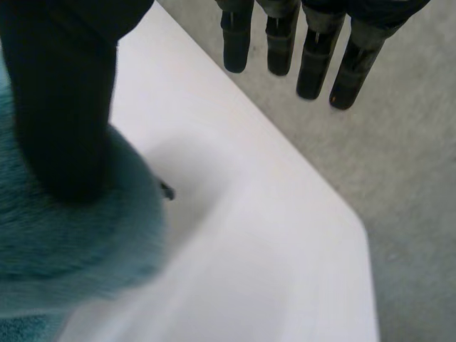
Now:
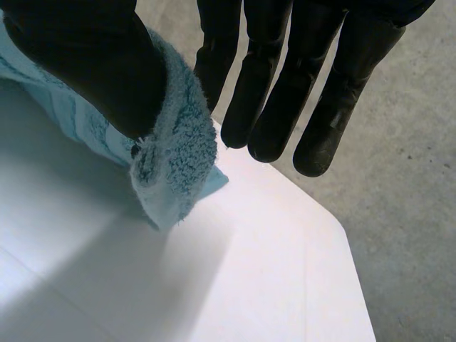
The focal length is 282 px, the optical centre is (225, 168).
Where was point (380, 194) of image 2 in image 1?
[415, 202]
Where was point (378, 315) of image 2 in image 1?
[382, 319]
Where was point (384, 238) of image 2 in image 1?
[408, 247]
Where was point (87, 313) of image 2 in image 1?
out of view
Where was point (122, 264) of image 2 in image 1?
[96, 306]
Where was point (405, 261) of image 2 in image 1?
[425, 275]
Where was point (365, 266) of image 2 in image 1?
[379, 270]
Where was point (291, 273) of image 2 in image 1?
[301, 299]
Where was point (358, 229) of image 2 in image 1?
[380, 233]
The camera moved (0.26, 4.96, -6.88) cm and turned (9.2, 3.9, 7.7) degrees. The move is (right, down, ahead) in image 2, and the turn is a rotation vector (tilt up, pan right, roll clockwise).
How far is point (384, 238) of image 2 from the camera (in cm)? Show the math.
Same point in image 1: (408, 247)
Lens distortion: small
Without the rotation = (408, 247) rotated by (-9.2, -3.9, -7.7) degrees = (402, 269)
Disparity in y = 269 - 238 = 31 px
Pixels from centre = 269 - 168 = 101 px
Depth = (focal length * move down - pixels from centre * move ahead) / disparity = (282 * 4.96 - 101 * (-6.88)) / 31 = (1398.72 - (-694.88)) / 31 = 2093.6 / 31 = 67.5 cm
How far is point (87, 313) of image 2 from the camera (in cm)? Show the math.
Same point in image 1: out of view, so can't triangulate
Depth: about 18.3 cm
